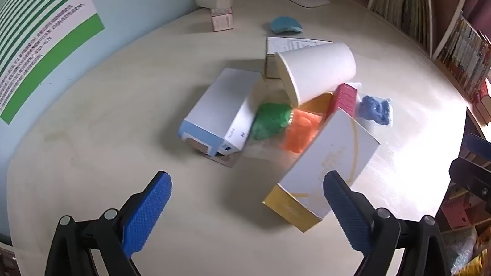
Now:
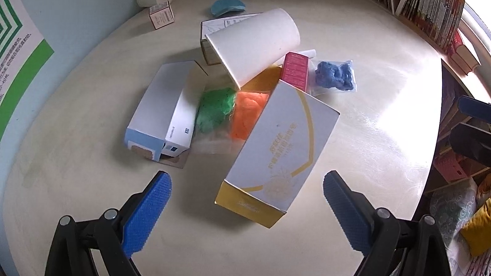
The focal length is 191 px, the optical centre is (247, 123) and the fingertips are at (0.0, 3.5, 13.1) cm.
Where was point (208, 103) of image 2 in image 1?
[267, 114]
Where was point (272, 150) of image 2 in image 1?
[323, 165]
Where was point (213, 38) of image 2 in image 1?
[285, 58]
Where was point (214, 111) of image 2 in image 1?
[272, 122]
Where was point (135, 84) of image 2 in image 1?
[190, 79]
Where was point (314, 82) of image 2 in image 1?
[357, 113]
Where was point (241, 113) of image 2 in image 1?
[296, 129]
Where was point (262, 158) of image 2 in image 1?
[314, 170]
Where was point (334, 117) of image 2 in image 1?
[374, 147]
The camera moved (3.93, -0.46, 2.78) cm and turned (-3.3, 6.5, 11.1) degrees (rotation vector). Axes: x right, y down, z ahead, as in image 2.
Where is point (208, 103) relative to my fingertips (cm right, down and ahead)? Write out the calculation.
Match in image 1: (267, 114)
Lens distortion: small
With the camera's turn undone = (267, 114) rotated by (3.3, -6.5, -11.1) degrees = (242, 101)
Shift in x = 242 - 208 = 34 px
Pixels from centre = 242 - 247 = -5 px
Depth = (focal length · move right - pixels from centre · move ahead) / shift = (191 · 3.93 - (-5) · 2.78) / 34 = (750.63 - (-13.9)) / 34 = 764.53 / 34 = 22.5 cm
Right of the camera = (x - centre x) · depth / focal length = (208 - 247) · 22.5 / 191 = -4.6 cm
Down from the camera = (y - centre y) · depth / focal length = (103 - 123) · 22.5 / 191 = -2.4 cm
Offset = (right, down, depth) - fingertips = (-4.6, -2.4, 22.5) - (0.0, 3.5, 13.1) = (-4.6, -5.9, 9.4) cm
Between the fingers? no
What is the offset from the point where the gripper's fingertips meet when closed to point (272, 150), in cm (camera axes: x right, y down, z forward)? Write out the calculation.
Match in image 1: (323, 165)
Lens distortion: too large to triangulate
Depth ≈ 15.1 cm
Right of the camera = (x - centre x) · depth / focal length = (272 - 247) · 15.1 / 191 = 2.0 cm
Down from the camera = (y - centre y) · depth / focal length = (150 - 123) · 15.1 / 191 = 2.1 cm
Offset = (right, down, depth) - fingertips = (2.0, 2.1, 15.1) - (0.0, 3.5, 13.1) = (2.0, -1.4, 2.0) cm
Between the fingers? no
